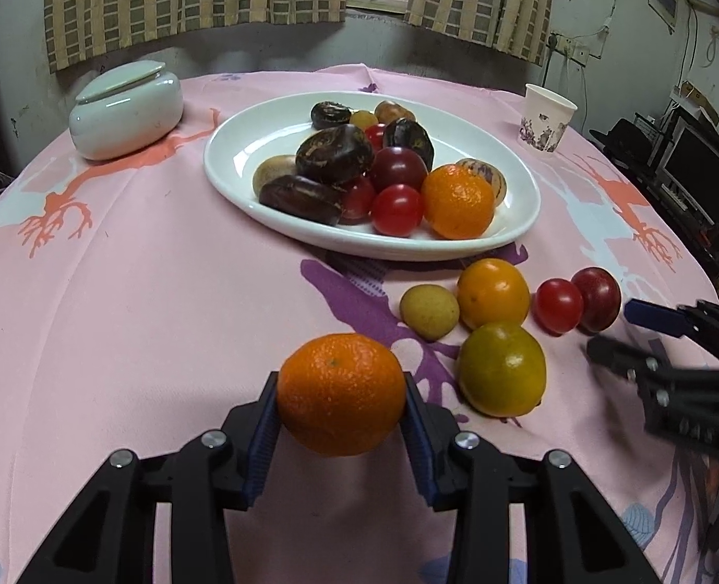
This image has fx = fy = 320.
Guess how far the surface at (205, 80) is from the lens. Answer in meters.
0.381 m.
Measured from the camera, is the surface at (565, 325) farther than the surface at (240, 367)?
Yes.
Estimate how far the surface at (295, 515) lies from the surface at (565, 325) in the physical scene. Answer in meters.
0.165 m.
